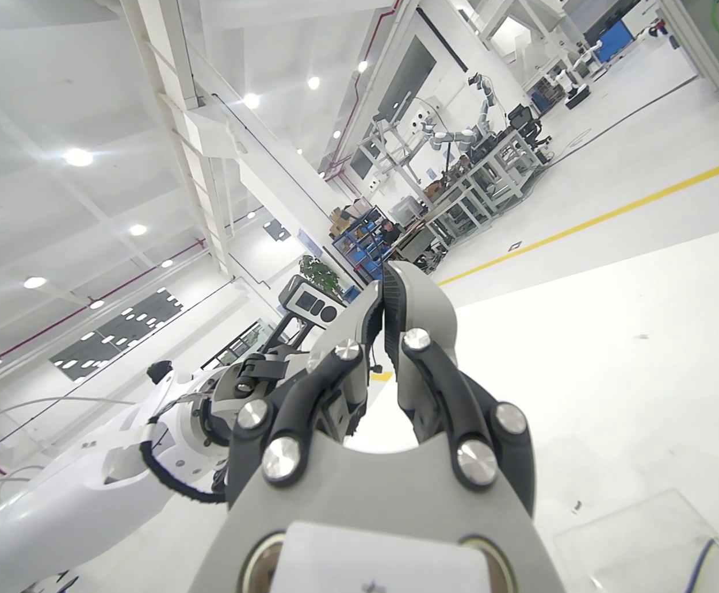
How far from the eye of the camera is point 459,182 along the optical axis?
3.56 meters

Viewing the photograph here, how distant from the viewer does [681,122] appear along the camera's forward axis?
1.78m

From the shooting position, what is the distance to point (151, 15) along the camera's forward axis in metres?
2.12

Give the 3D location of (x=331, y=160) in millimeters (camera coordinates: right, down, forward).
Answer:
(-631, -3229, 5873)

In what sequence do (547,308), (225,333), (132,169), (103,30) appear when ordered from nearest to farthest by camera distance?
(547,308) < (103,30) < (132,169) < (225,333)

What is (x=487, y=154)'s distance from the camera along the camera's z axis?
333.8 centimetres

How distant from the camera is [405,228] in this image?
4238 millimetres

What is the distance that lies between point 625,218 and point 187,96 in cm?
411.2

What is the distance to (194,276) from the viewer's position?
6227 millimetres

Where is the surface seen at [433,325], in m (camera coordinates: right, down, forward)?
(0.028, 0.010, 0.093)

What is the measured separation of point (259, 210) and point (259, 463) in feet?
21.84

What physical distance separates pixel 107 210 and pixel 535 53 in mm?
7572

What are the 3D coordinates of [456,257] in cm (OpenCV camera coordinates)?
(146.0, -59.1, 365.4)

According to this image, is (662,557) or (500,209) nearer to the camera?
(662,557)

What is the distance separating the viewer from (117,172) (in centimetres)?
364.2

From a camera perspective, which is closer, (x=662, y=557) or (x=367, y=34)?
(x=662, y=557)

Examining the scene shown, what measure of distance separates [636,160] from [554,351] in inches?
113.41

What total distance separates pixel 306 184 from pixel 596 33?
5.99 metres

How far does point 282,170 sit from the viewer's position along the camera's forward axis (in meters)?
3.64

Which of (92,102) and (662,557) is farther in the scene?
(92,102)

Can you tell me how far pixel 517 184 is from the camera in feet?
11.17

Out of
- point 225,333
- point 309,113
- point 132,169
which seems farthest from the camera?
point 225,333

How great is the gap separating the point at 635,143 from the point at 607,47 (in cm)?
412.2
